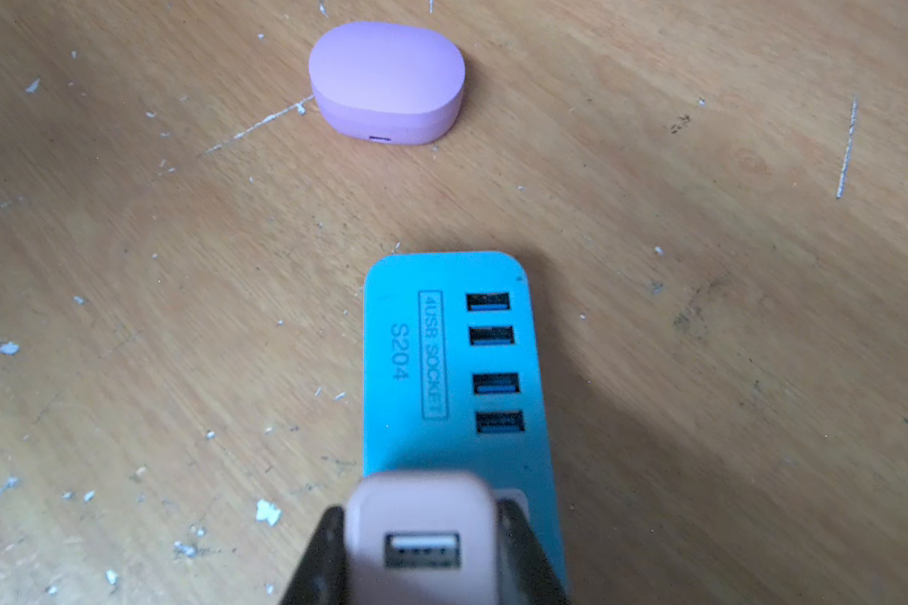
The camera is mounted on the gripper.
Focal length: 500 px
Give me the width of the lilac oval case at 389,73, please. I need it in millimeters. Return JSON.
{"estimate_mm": 57}
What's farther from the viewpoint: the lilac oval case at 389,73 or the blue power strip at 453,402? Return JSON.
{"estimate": "lilac oval case"}
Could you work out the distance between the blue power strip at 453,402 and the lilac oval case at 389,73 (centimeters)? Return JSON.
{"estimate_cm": 11.5}
